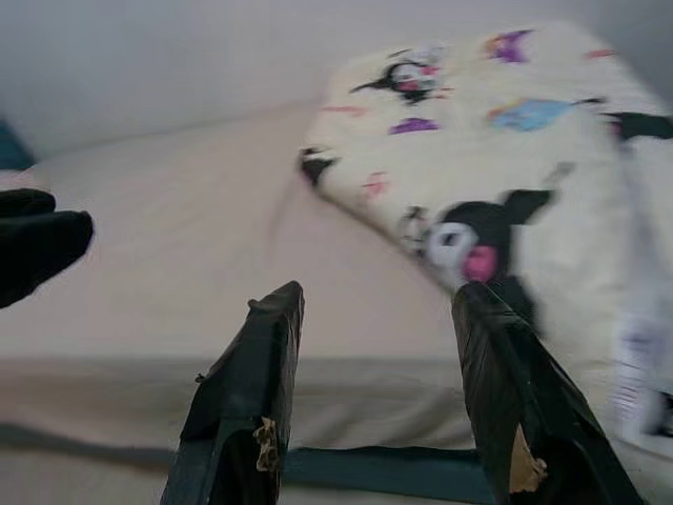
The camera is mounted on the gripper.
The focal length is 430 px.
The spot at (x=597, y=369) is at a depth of 13.9 inches.
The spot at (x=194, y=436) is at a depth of 2.5 inches.
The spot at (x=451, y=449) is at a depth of 22.8 inches.
